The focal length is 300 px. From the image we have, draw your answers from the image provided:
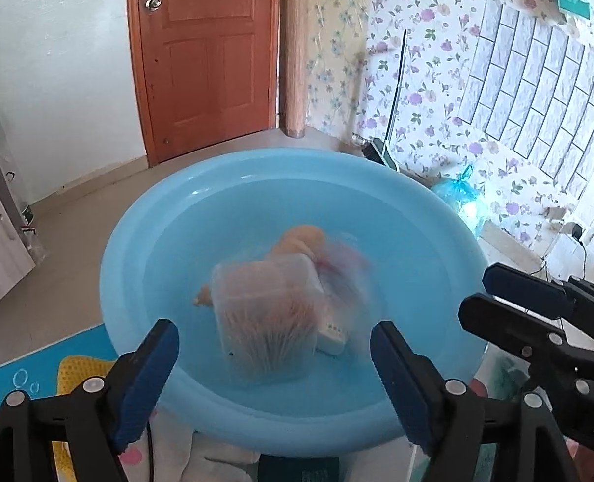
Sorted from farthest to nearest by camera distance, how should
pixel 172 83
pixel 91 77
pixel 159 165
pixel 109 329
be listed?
1. pixel 159 165
2. pixel 172 83
3. pixel 91 77
4. pixel 109 329

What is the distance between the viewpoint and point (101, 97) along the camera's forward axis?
1.076m

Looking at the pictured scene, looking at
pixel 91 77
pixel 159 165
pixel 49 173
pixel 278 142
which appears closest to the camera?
pixel 91 77

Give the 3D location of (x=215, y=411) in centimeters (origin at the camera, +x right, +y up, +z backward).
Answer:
(-3.0, -6.5, -9.9)

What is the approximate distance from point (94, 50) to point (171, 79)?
44.9cm

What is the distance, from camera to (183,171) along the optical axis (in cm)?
23.6

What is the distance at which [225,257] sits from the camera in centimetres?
25.3

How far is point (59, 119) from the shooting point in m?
0.970

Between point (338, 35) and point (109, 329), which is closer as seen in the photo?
point (109, 329)

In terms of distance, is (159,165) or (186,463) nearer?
(186,463)

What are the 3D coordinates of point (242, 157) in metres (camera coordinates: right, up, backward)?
(-0.049, 0.076, -0.263)

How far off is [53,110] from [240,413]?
4.901 feet

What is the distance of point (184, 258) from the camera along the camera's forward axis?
0.729 ft

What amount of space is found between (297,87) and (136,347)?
183.0cm

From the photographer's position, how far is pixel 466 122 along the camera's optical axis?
1.101m

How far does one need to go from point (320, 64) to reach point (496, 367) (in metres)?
1.743

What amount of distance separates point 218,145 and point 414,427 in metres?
1.815

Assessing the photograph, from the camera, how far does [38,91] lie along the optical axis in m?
0.819

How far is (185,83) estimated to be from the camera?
4.418 feet

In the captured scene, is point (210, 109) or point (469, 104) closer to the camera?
point (469, 104)

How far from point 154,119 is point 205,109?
0.310m

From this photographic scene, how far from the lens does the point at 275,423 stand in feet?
0.324

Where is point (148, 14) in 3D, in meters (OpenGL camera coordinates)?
(-0.663, 1.065, -0.981)
